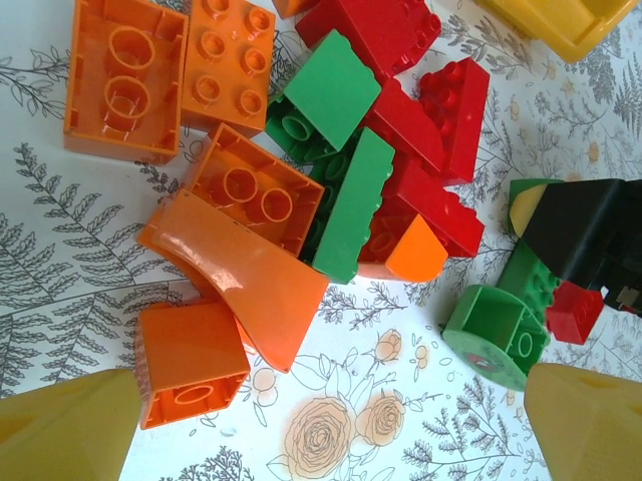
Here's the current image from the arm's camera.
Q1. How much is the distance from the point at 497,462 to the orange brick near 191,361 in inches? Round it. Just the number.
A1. 9

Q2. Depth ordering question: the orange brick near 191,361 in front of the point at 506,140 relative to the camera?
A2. Yep

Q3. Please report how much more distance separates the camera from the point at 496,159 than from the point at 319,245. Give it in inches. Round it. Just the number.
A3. 5

